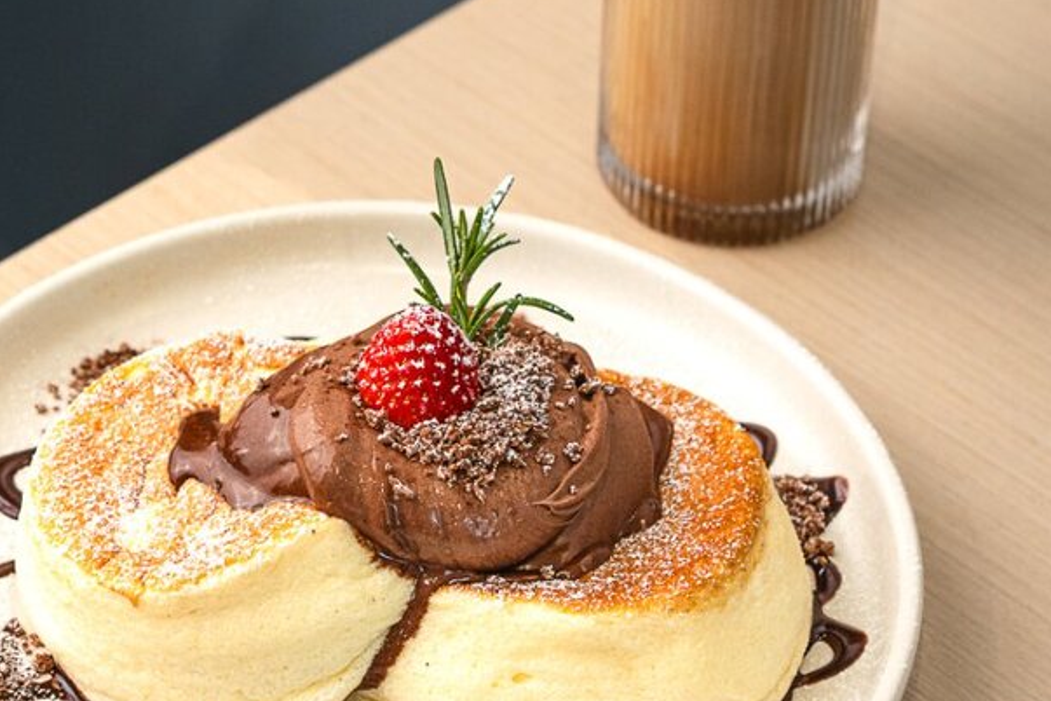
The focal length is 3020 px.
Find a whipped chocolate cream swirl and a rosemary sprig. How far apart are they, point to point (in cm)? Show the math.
Whipped chocolate cream swirl: at (454, 469), depth ≈ 62.8 cm
Rosemary sprig: at (467, 262), depth ≈ 66.2 cm
Difference across the image ≈ 4.3 cm
Depth difference = 66.2 − 62.8 = 3.4 cm
Distance = √(difference across the image² + depth difference²) = √(4.3² + 3.4²) = 5.5 cm
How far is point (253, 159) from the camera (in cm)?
81.8
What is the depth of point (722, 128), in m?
0.772
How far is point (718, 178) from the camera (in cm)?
78.1
